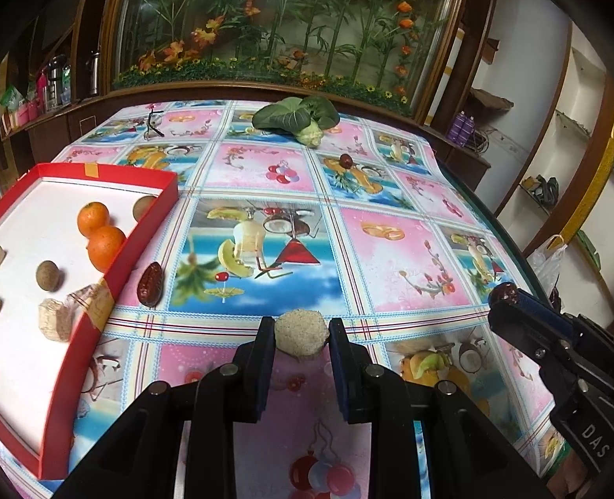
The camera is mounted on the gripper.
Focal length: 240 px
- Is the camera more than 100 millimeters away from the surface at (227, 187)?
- yes
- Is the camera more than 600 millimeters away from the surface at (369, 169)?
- no
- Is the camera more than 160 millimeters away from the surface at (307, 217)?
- yes
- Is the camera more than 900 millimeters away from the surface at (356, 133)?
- no
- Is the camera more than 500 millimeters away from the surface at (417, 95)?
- yes
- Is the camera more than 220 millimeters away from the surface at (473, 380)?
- no
